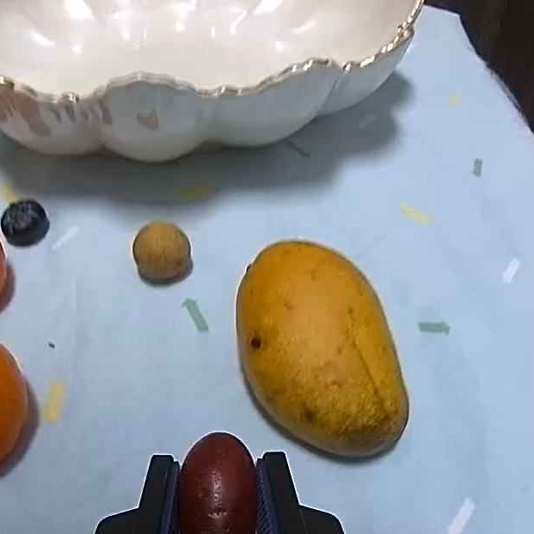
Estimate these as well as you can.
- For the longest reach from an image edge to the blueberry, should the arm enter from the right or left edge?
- right
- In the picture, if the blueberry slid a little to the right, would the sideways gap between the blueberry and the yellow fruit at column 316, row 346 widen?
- no
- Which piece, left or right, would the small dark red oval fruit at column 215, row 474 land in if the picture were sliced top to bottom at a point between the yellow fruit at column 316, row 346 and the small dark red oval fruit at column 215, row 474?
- left
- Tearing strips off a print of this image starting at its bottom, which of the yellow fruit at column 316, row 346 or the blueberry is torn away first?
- the yellow fruit
